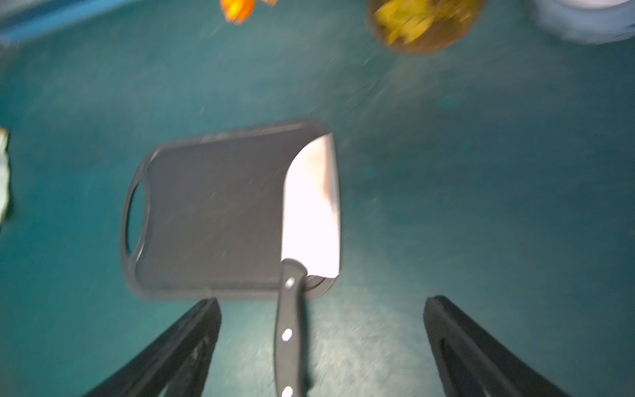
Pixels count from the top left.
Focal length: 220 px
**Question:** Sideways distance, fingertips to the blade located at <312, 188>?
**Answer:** Left by 1.1 centimetres

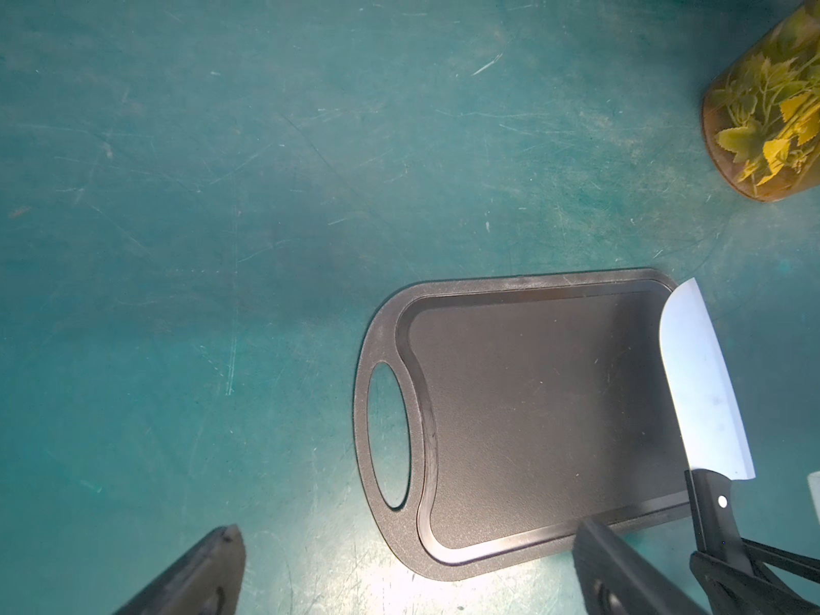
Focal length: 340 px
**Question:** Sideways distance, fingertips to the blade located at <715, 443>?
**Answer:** Right by 22.7 centimetres

